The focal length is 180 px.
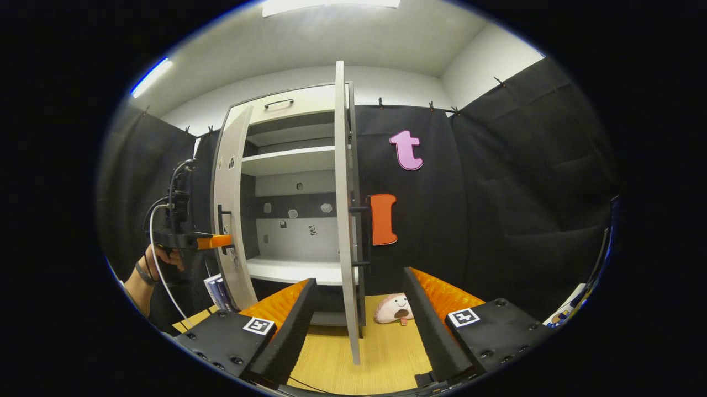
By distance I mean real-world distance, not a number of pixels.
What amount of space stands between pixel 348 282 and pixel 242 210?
1.562 ft

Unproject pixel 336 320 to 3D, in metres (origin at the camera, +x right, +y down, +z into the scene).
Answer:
(-0.050, 0.369, 0.389)

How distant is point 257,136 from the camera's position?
45.1cm

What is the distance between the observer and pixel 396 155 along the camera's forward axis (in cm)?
69.4

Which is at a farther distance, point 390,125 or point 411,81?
point 411,81

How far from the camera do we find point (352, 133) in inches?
14.16

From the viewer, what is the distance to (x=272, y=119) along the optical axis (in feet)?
1.176

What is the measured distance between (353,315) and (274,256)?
18.37 inches

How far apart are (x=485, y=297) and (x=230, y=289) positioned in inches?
34.57

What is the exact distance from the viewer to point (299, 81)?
1.054 metres

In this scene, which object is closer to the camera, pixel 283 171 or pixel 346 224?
pixel 346 224

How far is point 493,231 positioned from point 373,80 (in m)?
1.317

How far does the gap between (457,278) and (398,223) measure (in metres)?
0.418

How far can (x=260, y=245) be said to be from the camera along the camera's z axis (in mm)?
553

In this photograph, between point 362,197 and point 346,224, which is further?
point 362,197

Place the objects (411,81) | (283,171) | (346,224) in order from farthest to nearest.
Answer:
(411,81) > (283,171) > (346,224)

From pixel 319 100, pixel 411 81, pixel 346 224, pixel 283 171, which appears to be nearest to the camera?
pixel 346 224

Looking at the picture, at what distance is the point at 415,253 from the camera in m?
0.658

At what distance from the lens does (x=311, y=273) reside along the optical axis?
16.44 inches

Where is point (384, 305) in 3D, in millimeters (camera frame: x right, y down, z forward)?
(91, 358, 454)

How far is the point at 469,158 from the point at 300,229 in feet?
2.522

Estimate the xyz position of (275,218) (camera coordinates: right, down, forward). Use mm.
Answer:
(-268, 61, 557)

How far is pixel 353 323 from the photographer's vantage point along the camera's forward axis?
174mm
